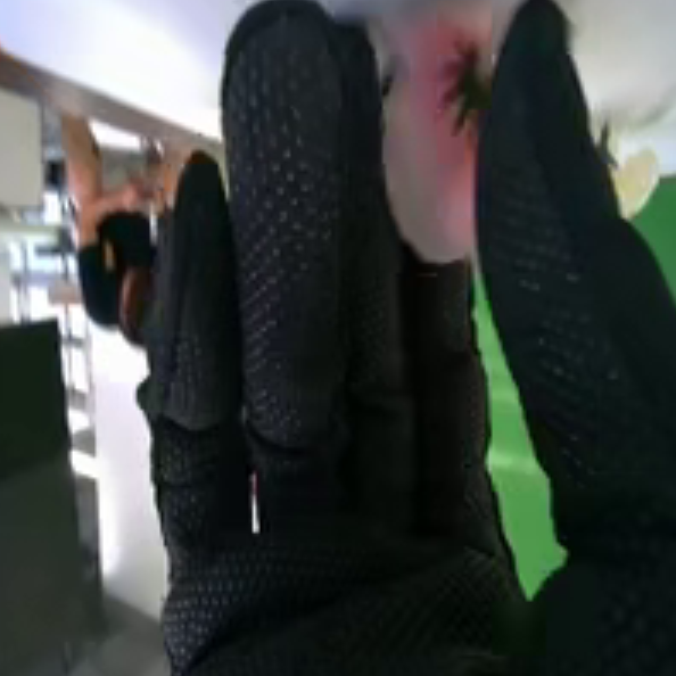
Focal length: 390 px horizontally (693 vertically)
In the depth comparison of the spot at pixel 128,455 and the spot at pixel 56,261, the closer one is the spot at pixel 128,455.
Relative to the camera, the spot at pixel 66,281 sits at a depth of 13.2 ft.
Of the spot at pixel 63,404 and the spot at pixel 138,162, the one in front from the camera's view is the spot at pixel 63,404.
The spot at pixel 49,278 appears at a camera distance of 13.5 ft.
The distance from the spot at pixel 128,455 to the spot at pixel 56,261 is 6.2 ft.
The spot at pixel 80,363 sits 13.0 ft from the camera.
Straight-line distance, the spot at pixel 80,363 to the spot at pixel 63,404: 12.8 ft.
